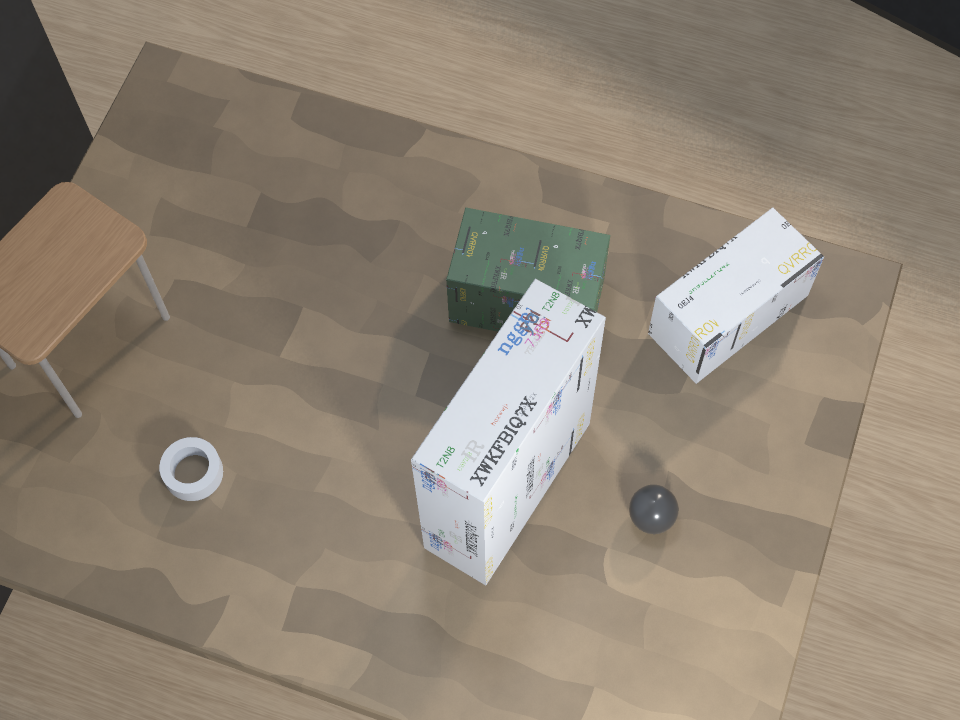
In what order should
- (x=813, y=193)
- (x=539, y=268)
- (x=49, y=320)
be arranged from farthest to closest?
(x=813, y=193)
(x=539, y=268)
(x=49, y=320)

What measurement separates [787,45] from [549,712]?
130.3cm

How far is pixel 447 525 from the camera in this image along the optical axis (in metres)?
1.11

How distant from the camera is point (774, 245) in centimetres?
123.7

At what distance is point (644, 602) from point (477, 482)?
0.805ft

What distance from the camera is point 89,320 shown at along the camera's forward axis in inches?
51.03

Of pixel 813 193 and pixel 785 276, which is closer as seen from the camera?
pixel 785 276

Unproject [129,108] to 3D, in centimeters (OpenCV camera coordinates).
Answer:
(-32.6, -23.4, 138.7)

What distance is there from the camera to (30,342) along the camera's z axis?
3.739ft

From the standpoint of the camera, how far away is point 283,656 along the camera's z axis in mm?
1173

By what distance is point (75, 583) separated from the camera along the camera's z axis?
119.9cm

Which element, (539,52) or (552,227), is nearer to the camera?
(552,227)

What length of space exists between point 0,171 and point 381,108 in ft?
2.42

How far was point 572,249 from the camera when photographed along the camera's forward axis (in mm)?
1229

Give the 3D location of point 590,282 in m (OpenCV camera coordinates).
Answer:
(0.090, -0.063, 1.216)

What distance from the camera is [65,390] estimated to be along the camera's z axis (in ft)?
3.97

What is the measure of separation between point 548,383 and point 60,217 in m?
0.43
